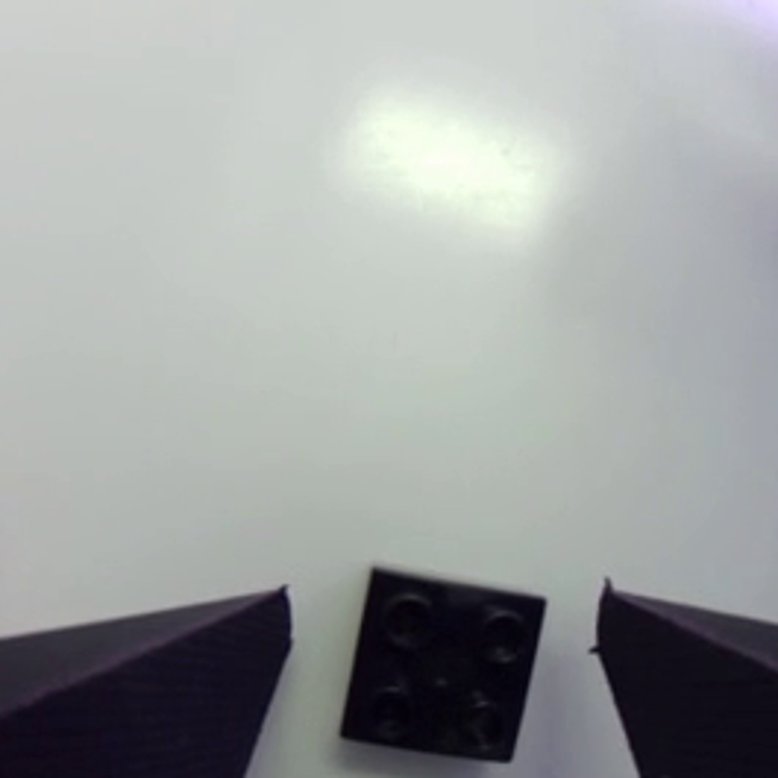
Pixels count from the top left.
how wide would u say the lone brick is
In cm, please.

3.0 centimeters

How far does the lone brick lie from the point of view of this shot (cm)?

10.9 centimeters

